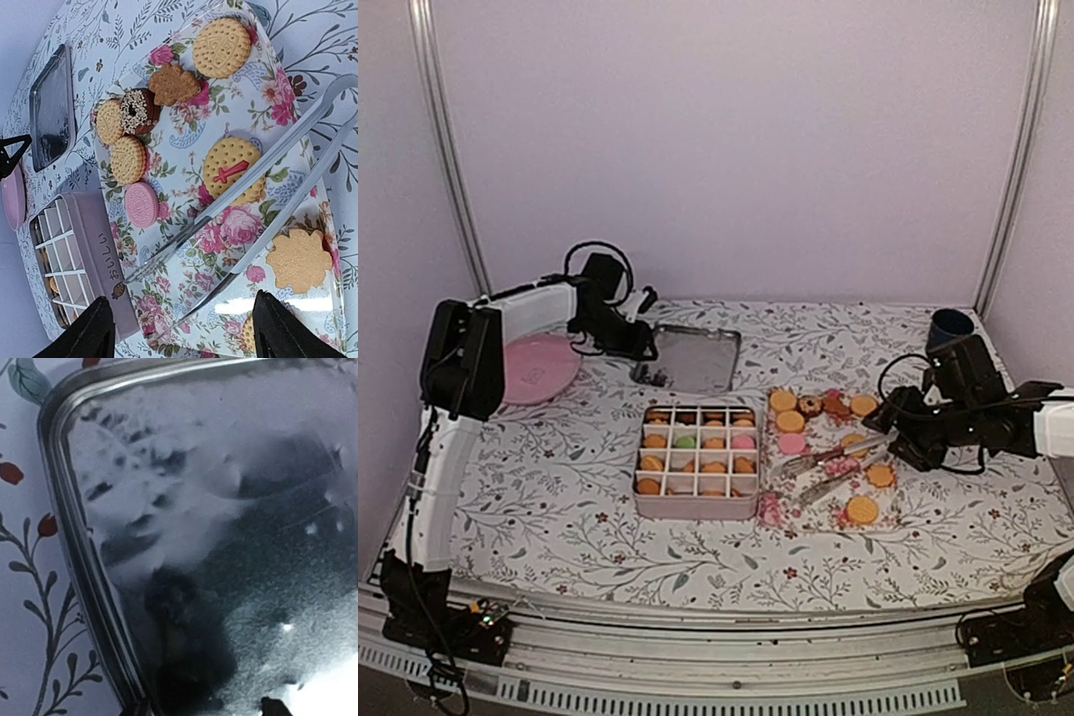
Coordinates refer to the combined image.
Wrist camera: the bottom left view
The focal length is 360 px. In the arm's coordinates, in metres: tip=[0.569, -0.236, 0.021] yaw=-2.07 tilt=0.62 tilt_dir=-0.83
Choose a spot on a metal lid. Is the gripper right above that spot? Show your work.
Metal lid: pixel (292, 549)
Where the gripper would land: (195, 698)
Error right in the image ≈ 0.035 m
Error up in the image ≈ 0.050 m
Image right, in the arm's axes = (cos(yaw), sin(yaw)) = (cos(-2.07), sin(-2.07)) = (-0.479, -0.878)
Image up, in the arm's axes = (-sin(yaw), cos(yaw)) = (0.878, -0.479)
Move = error right * image right + error up * image up = 0.035 * (-0.479, -0.878) + 0.050 * (0.878, -0.479) = (0.027, -0.055) m
Target = tip + move = (0.569, -0.236) + (0.027, -0.055) = (0.596, -0.291) m
Distance to move = sqrt(0.027^2 + (-0.055)^2) = 0.061 m
Lined up (within 0.02 m)? 0.061 >= 0.02, so no
